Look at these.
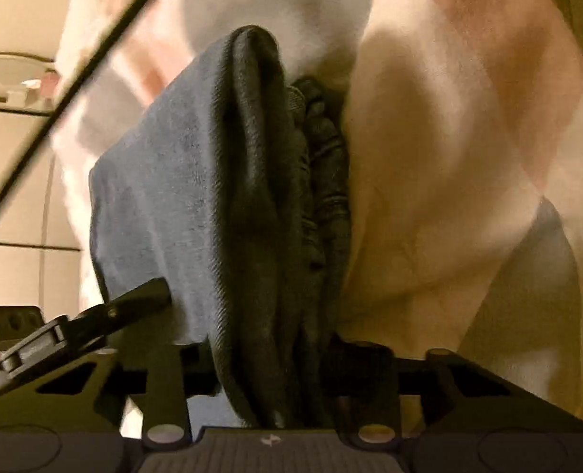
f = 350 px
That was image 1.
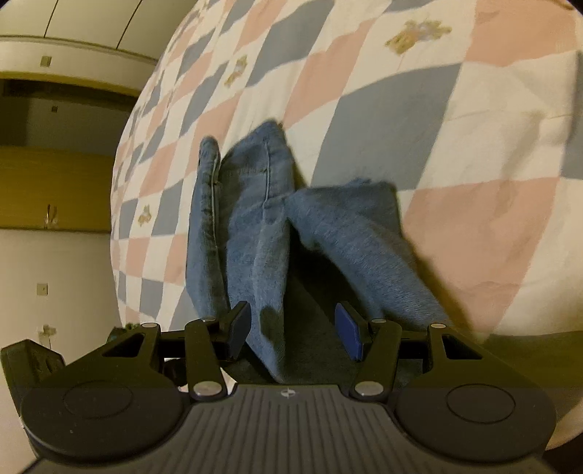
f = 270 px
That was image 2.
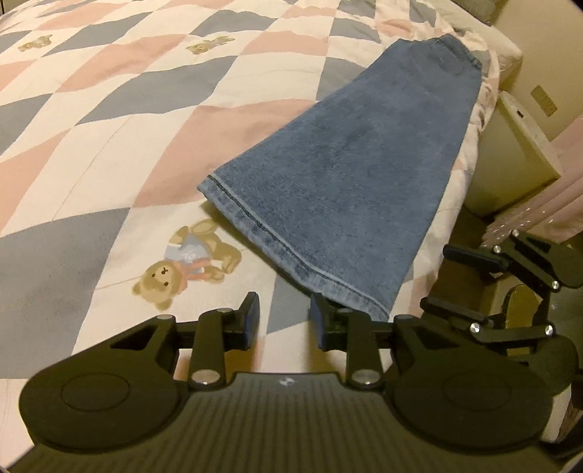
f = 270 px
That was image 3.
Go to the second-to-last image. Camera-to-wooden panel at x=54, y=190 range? About 1587 millimeters.
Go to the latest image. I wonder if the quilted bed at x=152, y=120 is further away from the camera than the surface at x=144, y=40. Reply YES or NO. NO.
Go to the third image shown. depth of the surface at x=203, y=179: About 212 millimeters.
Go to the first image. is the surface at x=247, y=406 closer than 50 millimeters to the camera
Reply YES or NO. NO.
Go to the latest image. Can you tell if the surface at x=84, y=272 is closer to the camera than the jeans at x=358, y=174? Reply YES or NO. YES.
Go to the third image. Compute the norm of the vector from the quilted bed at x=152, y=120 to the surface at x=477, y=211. About 1488 millimeters.
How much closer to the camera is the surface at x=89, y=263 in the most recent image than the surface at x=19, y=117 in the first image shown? 1431 millimeters.
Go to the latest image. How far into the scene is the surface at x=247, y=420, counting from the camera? About 47 millimeters.
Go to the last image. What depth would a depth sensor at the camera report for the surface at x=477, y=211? About 1214 millimeters.
